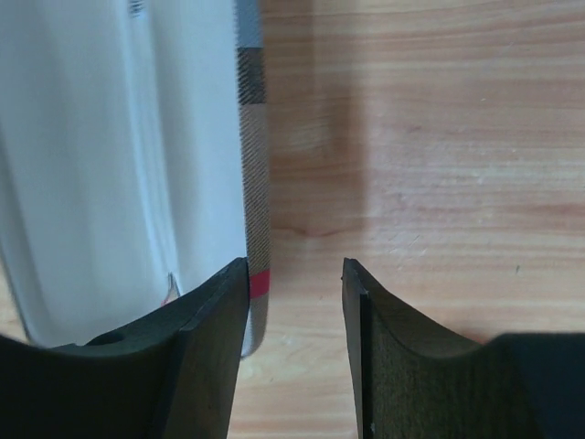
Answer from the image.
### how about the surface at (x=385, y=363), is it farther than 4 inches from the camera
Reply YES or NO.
NO

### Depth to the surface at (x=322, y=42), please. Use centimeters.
15.4 centimeters

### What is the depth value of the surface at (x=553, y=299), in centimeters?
18.8 centimeters

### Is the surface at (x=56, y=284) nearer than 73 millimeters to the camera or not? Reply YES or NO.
NO

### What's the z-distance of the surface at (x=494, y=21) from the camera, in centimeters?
14.6 centimeters

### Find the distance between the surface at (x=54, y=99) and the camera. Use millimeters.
156 millimeters

